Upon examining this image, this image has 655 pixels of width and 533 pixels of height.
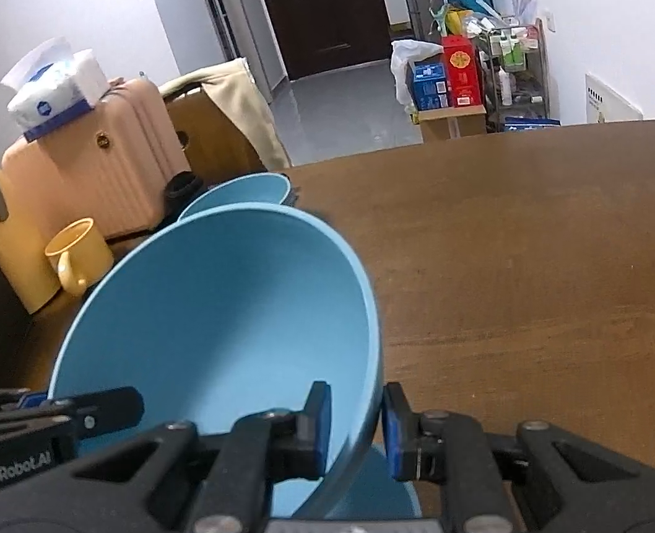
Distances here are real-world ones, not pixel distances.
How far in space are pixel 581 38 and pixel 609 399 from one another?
151.0cm

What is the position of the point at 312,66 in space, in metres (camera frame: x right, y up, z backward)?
(-0.182, 2.203, -4.734)

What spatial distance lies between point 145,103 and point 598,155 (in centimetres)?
69.8

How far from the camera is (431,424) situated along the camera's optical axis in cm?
9.8

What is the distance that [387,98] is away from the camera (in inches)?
140.34

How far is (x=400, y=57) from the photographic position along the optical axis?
2172mm

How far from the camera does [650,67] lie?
0.87m

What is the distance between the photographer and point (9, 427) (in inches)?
4.42

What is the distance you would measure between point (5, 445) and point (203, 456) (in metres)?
0.07

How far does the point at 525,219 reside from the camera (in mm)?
491

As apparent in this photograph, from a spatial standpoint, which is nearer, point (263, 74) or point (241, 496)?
point (241, 496)

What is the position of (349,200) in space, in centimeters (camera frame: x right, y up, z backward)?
(3.0, 9.1, -63.4)

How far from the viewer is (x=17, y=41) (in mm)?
2457

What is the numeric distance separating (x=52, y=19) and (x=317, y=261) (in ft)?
10.99

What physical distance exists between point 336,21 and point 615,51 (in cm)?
396.8

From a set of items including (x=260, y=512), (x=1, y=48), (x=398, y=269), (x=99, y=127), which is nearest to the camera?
(x=260, y=512)

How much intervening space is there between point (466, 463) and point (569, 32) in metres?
1.82

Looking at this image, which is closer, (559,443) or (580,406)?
(559,443)

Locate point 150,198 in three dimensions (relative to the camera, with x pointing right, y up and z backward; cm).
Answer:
(-28.4, 11.0, -69.7)

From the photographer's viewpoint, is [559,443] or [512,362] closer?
[559,443]

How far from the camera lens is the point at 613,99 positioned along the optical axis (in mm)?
1131

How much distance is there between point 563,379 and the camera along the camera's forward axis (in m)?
0.32

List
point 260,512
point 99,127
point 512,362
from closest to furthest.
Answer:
point 260,512, point 512,362, point 99,127
